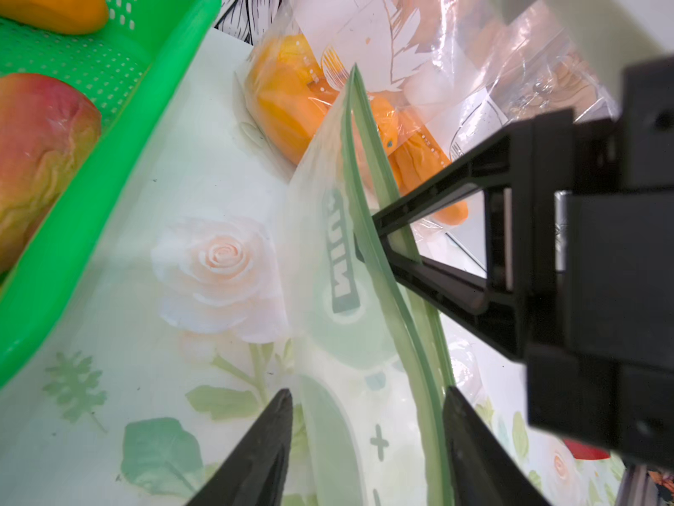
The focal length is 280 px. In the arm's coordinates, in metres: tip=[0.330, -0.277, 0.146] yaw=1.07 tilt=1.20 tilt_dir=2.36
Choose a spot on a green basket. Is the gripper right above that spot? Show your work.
Green basket: at (125, 64)
Where the gripper would land: (247, 438)
Gap right in the picture ~ -0.180 m
Gap up in the picture ~ 0.269 m
Picture right, in the arm's axes = (cos(yaw), sin(yaw)) = (cos(1.07), sin(1.07)) = (0.480, 0.877)
Picture up, in the arm's axes = (-sin(yaw), cos(yaw)) = (-0.877, 0.480)
Move = gap right * picture right + gap up * picture up = -0.180 * (0.480, 0.877) + 0.269 * (-0.877, 0.480) = (-0.322, -0.029) m
Goal = tip + move = (0.330, -0.277) + (-0.322, -0.029) = (0.008, -0.306) m
Length of the move = sqrt((-0.322)**2 + (-0.029)**2) = 0.323 m
Lined up (within 0.02 m)? 0.323 >= 0.02, so no
